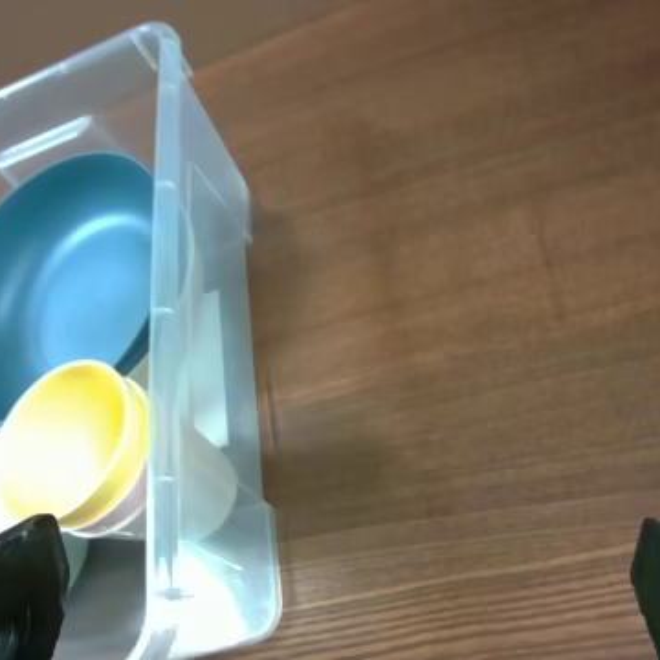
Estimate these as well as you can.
What side-to-side motion aligns the claw with the yellow cup at (74,431)? 14 cm left
Say whether the arm needs to shift left or right to align with the light blue bowl at (46,305). left
How far should the end effector advance along its axis to be level with the light blue bowl at (46,305)? 35 cm
